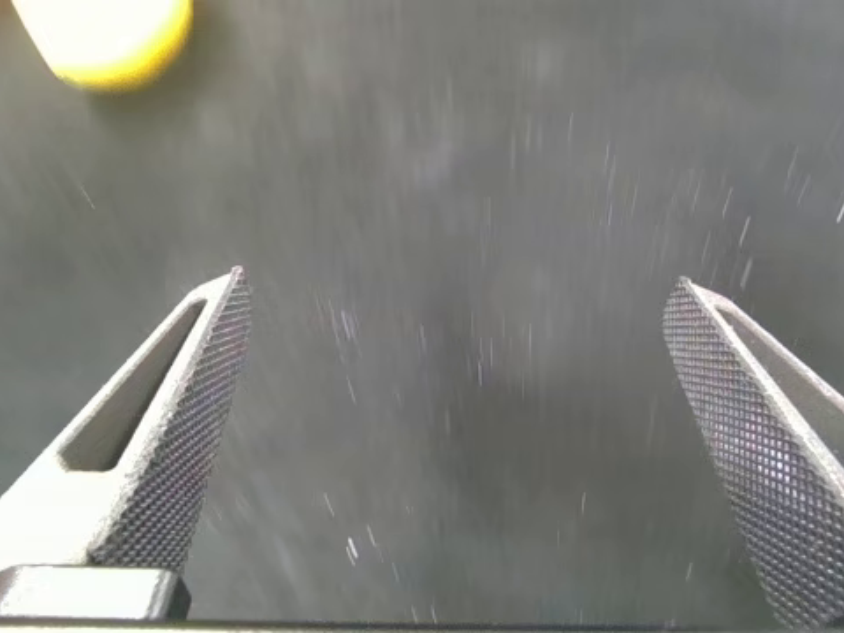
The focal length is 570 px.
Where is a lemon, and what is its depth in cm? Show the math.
Location: (102, 36)
Endpoints: (36, 45), (183, 45)
Size in the image = 183 − 36 = 147 px
True size ≈ 5.9 cm
Distance from the camera = focal length × true size / size in the image = 570 × 5.9 / 147 = 22.9 cm
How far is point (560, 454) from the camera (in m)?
0.198
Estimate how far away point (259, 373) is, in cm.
20.9
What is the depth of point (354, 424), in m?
0.202
